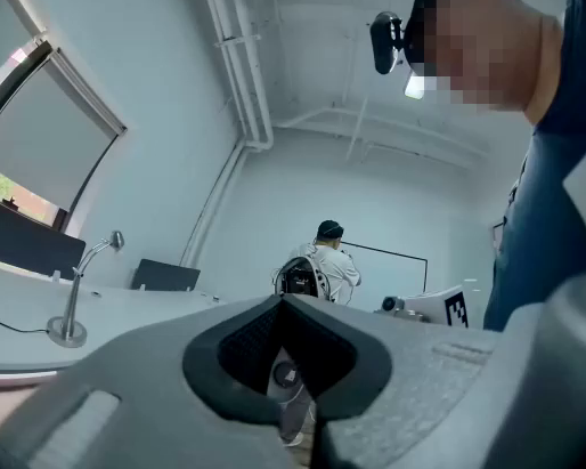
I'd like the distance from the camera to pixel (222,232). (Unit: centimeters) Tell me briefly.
Seen from the camera, pixel (222,232) lies at a depth of 195.8 centimeters.
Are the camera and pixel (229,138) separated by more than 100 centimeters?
yes
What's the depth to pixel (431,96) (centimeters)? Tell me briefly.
Pixel (431,96) is at a depth of 144.6 centimeters.
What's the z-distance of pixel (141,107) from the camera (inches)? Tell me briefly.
From the viewpoint of this photo, pixel (141,107) is 28.0 inches away.
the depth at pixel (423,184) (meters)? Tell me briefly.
From the viewpoint of this photo, pixel (423,184) is 2.165 meters away.
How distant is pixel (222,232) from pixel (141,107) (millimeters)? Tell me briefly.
The 3D distance between pixel (141,107) and pixel (222,232) comes to 1482 millimeters.
